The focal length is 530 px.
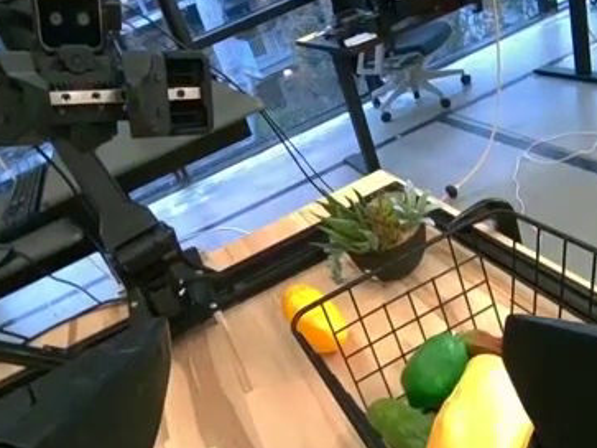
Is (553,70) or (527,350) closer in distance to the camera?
(527,350)

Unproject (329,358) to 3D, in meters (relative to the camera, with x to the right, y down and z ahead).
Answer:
(0.033, 0.143, 0.564)

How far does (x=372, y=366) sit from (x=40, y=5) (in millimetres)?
423

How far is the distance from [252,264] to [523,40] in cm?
397.1

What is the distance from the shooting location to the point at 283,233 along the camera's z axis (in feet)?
2.753

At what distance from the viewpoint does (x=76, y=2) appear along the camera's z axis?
385mm

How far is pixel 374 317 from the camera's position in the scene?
592mm

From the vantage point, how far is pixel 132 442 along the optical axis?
8.3 cm

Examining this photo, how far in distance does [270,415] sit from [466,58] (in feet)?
12.536

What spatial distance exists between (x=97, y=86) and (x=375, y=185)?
0.565m

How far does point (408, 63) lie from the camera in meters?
3.544

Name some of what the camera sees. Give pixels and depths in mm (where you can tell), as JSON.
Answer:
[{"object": "small potted plant", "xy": [377, 234], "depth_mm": 604}, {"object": "basket", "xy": [527, 280]}]

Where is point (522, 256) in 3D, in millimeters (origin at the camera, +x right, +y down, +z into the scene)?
(243, 35, 579)

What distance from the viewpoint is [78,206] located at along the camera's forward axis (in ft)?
3.471

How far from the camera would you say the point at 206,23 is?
3.459m

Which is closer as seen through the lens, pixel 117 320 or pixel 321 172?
pixel 117 320

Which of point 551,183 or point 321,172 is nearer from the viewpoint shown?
point 551,183

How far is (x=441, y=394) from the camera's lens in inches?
17.23
